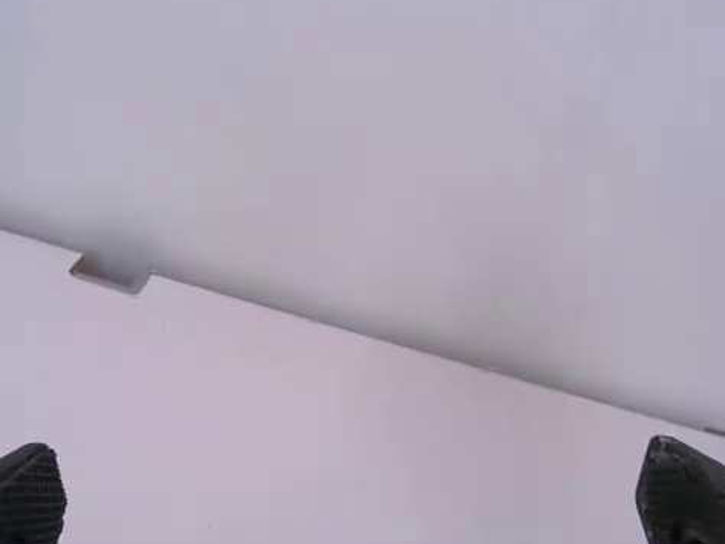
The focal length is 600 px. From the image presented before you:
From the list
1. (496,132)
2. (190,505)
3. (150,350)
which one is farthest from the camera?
(150,350)

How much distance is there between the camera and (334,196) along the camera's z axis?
1.607ft

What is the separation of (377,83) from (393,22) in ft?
0.145

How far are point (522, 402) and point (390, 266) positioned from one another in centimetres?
16.5

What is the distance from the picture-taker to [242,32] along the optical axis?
1.380 ft

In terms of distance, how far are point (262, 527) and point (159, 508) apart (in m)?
0.067

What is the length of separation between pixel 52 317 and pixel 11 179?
15.1cm

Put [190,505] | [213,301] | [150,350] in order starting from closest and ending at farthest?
[190,505]
[150,350]
[213,301]

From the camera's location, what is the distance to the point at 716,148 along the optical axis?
16.50 inches

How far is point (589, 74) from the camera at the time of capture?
1.319ft

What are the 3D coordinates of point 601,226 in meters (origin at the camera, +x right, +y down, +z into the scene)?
(0.185, -0.035, 0.469)

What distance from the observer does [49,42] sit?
44.7cm

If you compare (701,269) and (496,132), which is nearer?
(496,132)

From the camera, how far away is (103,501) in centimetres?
37.7

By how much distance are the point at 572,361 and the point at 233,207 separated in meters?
0.335

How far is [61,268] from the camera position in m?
0.518

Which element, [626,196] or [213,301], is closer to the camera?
[626,196]

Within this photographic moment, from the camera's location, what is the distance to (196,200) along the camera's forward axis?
514 mm

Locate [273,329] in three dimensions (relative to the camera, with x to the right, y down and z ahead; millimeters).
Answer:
(-78, 50, 523)

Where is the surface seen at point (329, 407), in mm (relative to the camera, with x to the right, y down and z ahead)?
(-26, 106, 475)

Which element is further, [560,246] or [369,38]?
[560,246]

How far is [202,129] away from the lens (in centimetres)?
47.2

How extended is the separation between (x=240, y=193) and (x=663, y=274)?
0.351 metres
